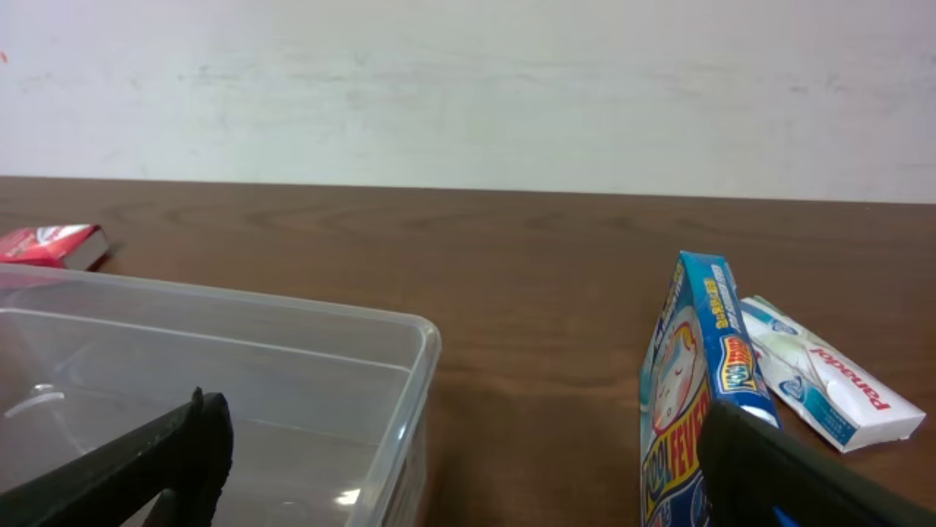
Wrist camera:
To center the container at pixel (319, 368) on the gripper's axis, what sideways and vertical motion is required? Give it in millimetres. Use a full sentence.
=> Aligning the claw with the container at pixel (319, 368) in the gripper frame takes 81 millimetres to the left and 93 millimetres down.
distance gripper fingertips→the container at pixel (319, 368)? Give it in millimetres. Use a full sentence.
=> The straight-line distance between the gripper tips and the container at pixel (319, 368) is 189 millimetres.
